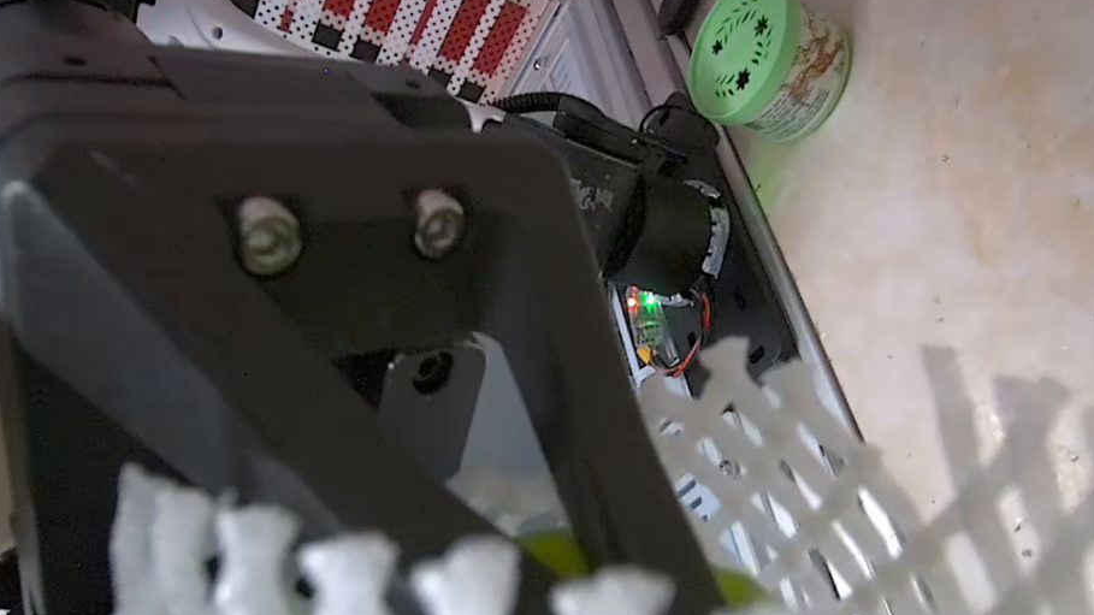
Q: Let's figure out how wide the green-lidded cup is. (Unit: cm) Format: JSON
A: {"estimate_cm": 8.0}
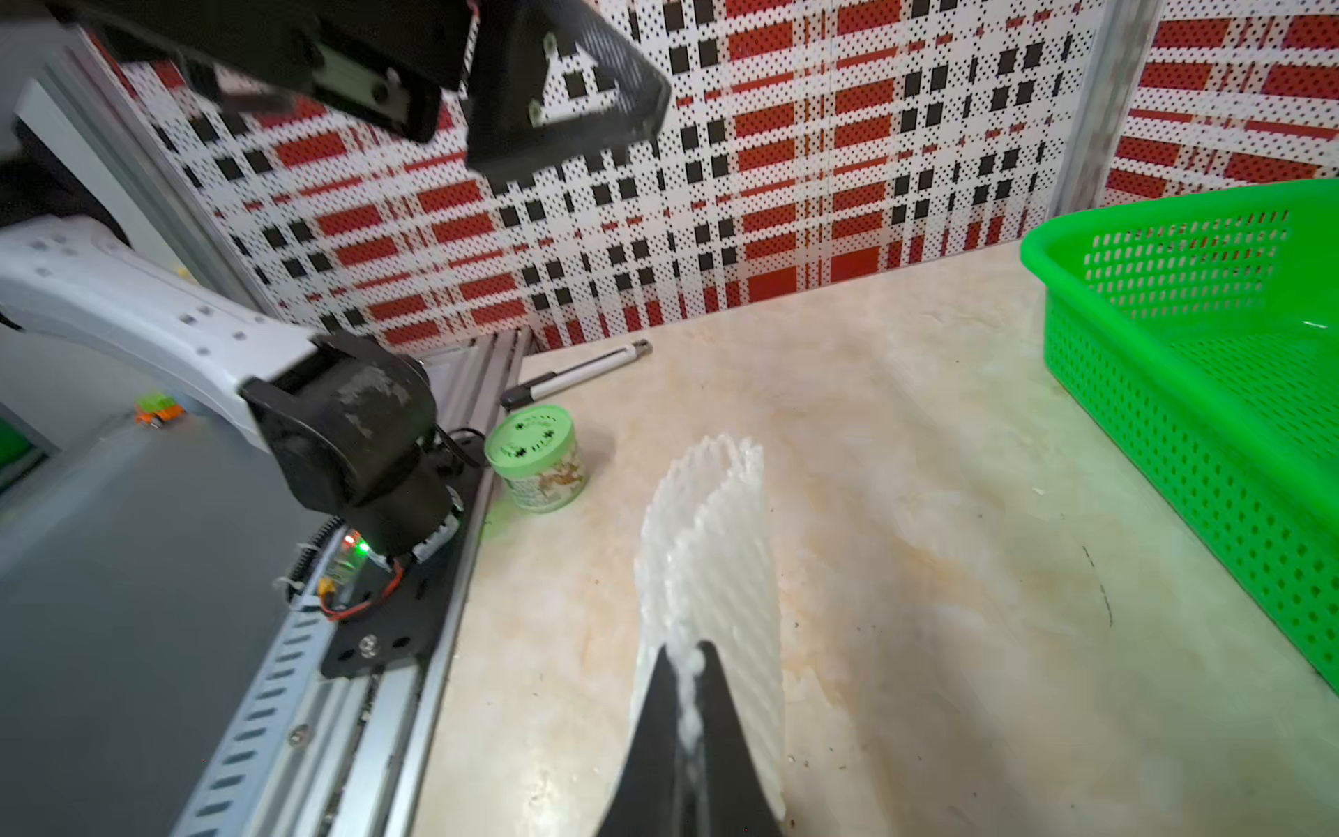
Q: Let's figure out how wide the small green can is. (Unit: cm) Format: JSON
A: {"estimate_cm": 5.9}
